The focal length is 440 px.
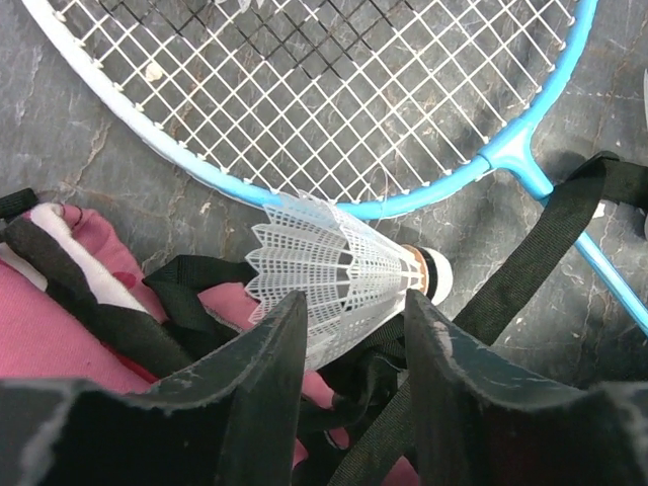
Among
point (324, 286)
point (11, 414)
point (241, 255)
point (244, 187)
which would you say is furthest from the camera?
point (241, 255)

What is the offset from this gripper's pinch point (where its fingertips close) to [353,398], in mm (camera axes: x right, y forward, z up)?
(2, 35, -47)

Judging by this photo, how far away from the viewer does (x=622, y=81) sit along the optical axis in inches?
7.27

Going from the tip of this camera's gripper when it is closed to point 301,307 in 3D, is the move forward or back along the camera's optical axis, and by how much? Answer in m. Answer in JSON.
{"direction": "back", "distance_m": 0.022}

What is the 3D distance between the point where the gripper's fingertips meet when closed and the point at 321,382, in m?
0.054

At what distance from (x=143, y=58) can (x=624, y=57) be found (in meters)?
0.199

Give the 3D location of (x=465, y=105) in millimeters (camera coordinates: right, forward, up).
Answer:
(57, 172, 55)

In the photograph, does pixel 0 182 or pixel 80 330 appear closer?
pixel 80 330

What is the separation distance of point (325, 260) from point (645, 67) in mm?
171

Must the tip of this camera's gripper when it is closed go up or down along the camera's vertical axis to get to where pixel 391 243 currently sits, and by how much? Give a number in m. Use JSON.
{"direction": "up", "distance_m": 0.019}

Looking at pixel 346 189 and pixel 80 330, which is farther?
pixel 346 189

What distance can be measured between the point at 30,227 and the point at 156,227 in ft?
0.139

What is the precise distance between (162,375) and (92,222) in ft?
0.205

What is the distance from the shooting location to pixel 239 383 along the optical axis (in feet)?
0.246

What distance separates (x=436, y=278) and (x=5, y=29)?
0.603 feet

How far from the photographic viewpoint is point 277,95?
0.539 feet

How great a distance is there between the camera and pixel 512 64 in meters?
0.168

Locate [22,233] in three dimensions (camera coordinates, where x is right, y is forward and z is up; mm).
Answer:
(-102, 157, 3)

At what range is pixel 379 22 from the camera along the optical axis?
161mm

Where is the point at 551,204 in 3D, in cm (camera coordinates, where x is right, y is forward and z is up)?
(8.8, 16.2, 1.5)

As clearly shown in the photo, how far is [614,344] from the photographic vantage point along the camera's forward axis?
0.692 feet

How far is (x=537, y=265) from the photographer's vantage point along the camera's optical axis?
6.43 inches

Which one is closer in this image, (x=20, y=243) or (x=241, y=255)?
(x=20, y=243)

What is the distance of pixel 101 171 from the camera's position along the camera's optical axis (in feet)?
0.588

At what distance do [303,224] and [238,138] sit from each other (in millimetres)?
45

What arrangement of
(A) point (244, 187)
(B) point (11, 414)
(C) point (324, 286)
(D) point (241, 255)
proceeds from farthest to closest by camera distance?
(D) point (241, 255), (A) point (244, 187), (C) point (324, 286), (B) point (11, 414)

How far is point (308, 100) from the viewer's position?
0.165 meters
